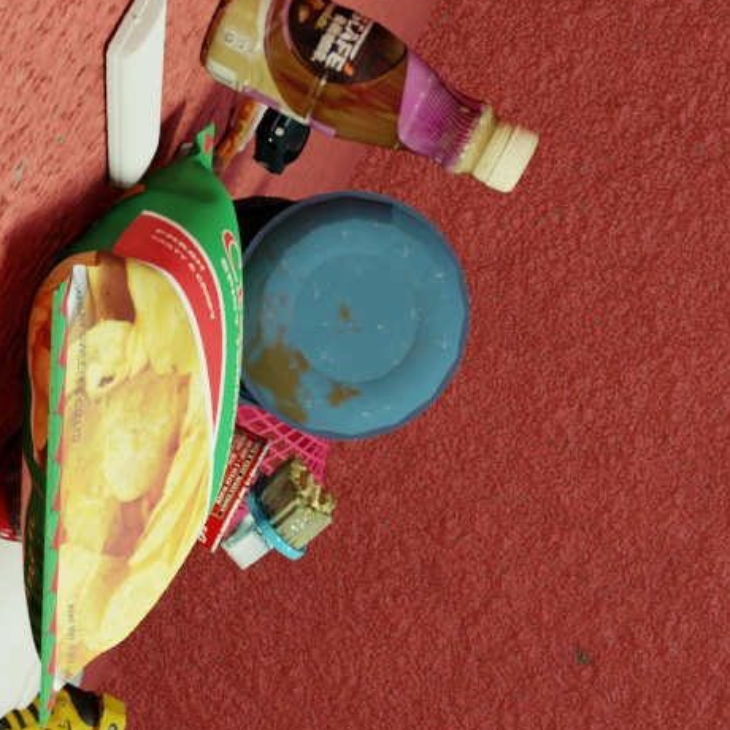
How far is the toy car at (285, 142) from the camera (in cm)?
111.0
